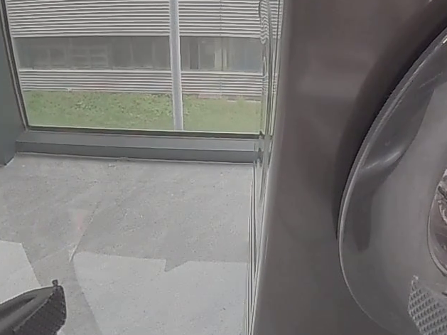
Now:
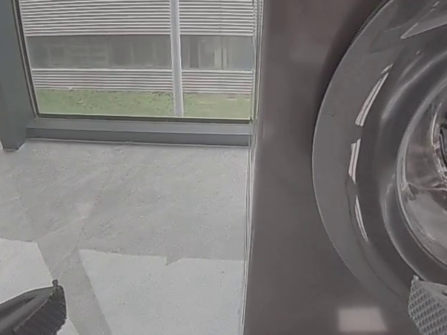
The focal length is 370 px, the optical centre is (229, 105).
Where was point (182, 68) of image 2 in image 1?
[182, 69]
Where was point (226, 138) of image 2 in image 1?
[228, 154]
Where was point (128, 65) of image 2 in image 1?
[124, 76]
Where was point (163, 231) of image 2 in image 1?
[159, 260]
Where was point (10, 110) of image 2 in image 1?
out of view
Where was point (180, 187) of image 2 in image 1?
[179, 209]
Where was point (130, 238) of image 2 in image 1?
[124, 268]
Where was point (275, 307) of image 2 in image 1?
out of view
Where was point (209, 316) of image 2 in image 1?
out of view
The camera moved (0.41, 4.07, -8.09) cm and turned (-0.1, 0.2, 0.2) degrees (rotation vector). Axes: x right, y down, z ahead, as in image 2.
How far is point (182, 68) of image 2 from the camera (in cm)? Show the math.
Match in image 1: (182, 69)
Lens distortion: small
Without the rotation = (182, 69) rotated by (0.1, -0.2, -0.2) degrees = (181, 68)
Disparity in x = 181 - 182 = -1 px, too small to triangulate
Estimated depth ~ 118.3 cm
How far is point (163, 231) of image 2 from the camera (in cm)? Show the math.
Match in image 1: (159, 260)
Lens distortion: too large to triangulate
Estimated depth ~ 86.9 cm
